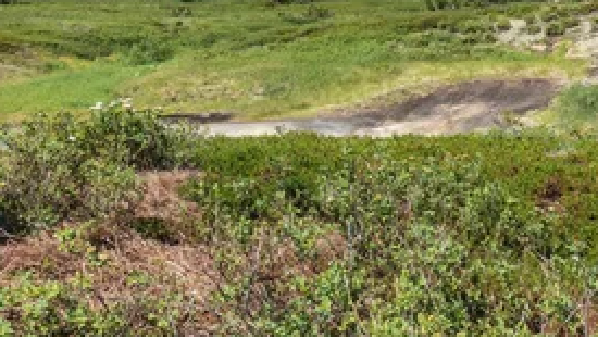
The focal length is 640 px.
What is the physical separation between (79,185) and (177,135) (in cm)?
312

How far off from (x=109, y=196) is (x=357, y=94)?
20.7 meters

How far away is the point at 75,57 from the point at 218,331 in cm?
4614

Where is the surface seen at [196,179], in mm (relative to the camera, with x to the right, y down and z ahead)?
(-1607, 142, 10869)

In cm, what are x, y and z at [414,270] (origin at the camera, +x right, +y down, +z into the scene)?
(107, 92, 581)

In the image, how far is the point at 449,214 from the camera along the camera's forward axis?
8.14 m

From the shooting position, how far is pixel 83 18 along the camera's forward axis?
72.8 m

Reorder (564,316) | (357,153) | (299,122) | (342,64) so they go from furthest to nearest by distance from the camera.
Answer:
(342,64), (299,122), (357,153), (564,316)

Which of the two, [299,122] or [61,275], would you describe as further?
[299,122]

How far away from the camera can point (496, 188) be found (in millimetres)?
8190

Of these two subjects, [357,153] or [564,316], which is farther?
[357,153]

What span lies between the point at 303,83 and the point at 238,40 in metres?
20.6

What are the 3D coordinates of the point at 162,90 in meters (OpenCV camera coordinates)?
(-6.72, -4.04, 33.22)

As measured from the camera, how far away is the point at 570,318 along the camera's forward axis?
5.25 meters

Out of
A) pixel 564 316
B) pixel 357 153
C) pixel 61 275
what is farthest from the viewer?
pixel 357 153

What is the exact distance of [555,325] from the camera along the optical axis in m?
5.26

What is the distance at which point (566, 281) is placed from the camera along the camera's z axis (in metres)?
6.15

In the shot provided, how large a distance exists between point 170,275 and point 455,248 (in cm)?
308

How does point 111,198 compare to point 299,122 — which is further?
point 299,122

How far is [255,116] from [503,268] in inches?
889

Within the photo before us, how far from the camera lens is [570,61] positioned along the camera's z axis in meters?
29.5

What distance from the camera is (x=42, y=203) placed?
902 centimetres

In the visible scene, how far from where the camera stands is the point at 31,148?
9610 mm
